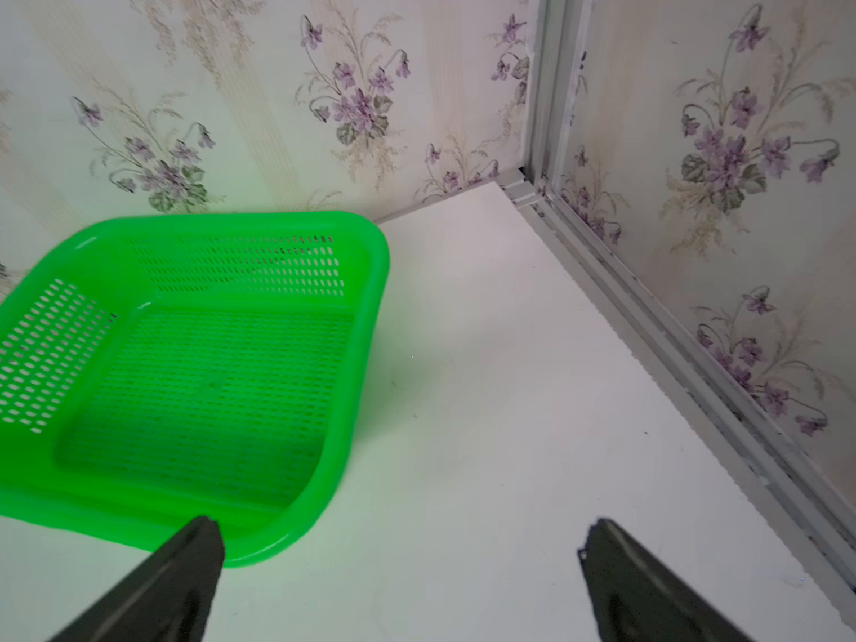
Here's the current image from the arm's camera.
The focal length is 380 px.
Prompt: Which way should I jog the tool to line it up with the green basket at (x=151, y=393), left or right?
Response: left

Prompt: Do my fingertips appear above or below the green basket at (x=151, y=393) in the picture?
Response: Below.

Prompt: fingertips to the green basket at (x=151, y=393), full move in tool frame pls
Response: Left by 9.9 inches, down by 5.8 inches and forward by 10.0 inches.

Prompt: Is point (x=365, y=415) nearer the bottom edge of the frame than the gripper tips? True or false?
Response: False.

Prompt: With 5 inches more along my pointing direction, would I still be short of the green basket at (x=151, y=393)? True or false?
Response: True.

